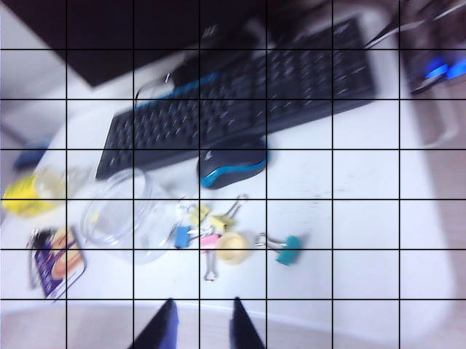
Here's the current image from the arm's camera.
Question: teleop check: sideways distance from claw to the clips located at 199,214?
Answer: Close to 1.6 inches to the left.

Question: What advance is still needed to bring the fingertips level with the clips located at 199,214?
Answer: Close to 9.8 inches.

